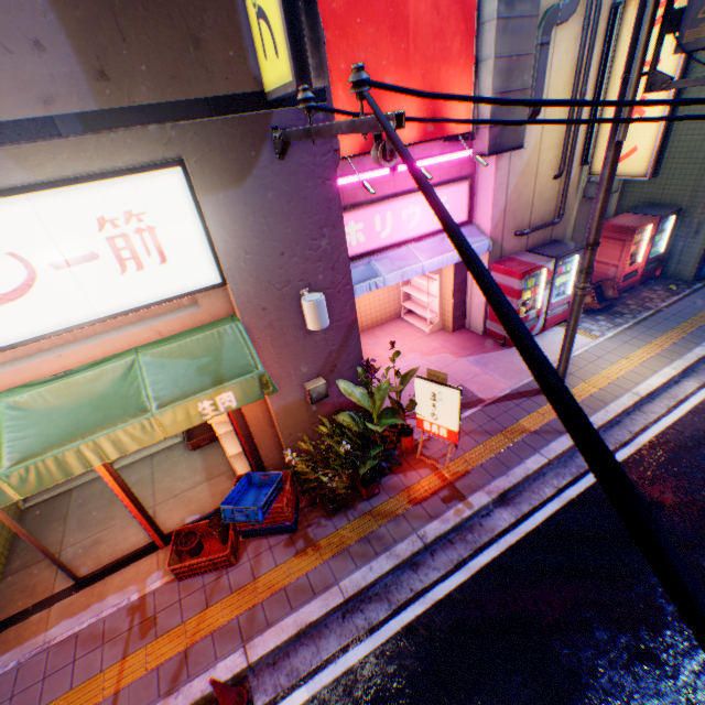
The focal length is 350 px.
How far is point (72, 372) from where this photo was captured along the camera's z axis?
3.97 m

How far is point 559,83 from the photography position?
743 cm

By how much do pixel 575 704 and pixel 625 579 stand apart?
1.73 m

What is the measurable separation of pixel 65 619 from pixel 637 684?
24.5ft

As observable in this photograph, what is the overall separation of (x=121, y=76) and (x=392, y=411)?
17.0ft

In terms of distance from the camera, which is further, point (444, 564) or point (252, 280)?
point (444, 564)

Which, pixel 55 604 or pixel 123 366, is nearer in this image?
pixel 123 366

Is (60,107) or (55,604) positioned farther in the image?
(55,604)

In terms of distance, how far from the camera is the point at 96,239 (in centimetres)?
348

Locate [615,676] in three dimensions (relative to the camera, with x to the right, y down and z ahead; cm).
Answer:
(300, 371, 403)

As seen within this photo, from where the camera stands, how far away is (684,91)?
371 inches

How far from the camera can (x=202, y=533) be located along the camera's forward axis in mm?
5863

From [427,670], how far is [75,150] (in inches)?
262

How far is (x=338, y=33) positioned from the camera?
16.3ft

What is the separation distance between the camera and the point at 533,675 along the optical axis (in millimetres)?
4129

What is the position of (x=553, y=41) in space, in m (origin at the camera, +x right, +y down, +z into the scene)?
(3.96, -6.12, 6.94)

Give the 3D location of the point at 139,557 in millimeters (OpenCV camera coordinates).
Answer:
(-3479, 3353, 5754)

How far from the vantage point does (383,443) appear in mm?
6137

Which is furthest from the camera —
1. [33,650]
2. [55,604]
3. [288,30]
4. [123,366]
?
[55,604]

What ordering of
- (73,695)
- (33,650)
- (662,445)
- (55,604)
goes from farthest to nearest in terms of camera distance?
(662,445)
(55,604)
(33,650)
(73,695)

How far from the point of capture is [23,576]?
5.76 metres

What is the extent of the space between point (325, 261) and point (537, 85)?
246 inches

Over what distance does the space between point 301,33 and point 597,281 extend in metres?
10.8
